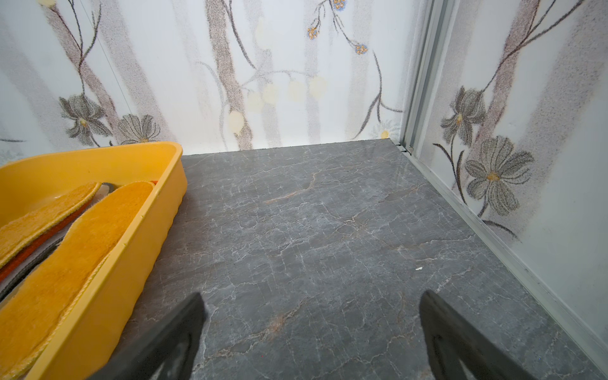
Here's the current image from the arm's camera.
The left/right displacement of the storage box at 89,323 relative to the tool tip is 6 in to the left.
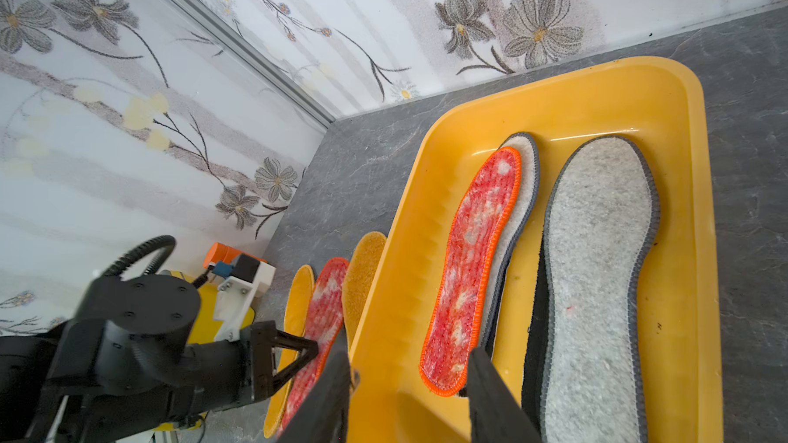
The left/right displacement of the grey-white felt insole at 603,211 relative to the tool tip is 7 in to the right.
